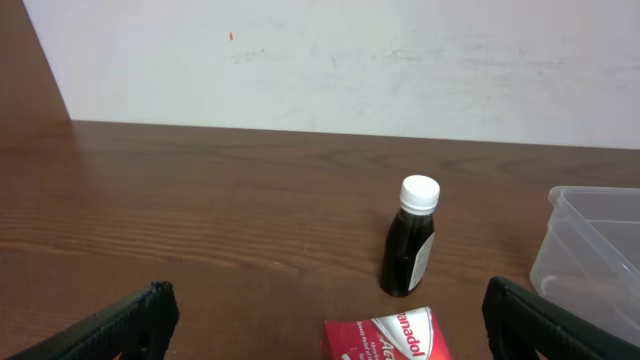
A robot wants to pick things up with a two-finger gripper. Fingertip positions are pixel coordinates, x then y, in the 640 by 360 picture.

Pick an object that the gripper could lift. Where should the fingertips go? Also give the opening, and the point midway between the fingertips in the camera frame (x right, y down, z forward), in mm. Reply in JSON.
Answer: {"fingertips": [[384, 210], [446, 224]], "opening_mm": 51, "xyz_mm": [77, 30, 269]}

